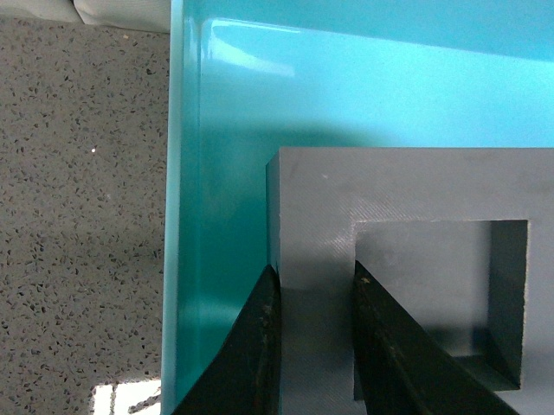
Prompt: I need to know if pixel (212, 156) is closer than 40 cm to the camera. Answer in JSON.
Response: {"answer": true}

Prompt: I need to know if pixel (140, 43) is closer than 40 cm to the camera. Answer in JSON.
Response: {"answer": true}

Prompt: I need to know if pixel (175, 92) is closer than 5 cm to the camera. Answer in JSON.
Response: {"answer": false}

Prompt: I need to know if pixel (283, 368) is closer than 4.1 cm to the camera. Answer in JSON.
Response: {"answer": false}

Prompt: I need to know if pixel (209, 320) is closer than 50 cm to the camera. Answer in JSON.
Response: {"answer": true}

Prompt: I need to know if pixel (377, 163) is closer than 20 cm to the camera. Answer in JSON.
Response: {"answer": true}

Prompt: Estimate the camera's range to pixel (152, 137). Give it in cm. A rough figure will do. Answer in JSON.
Response: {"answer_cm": 20}

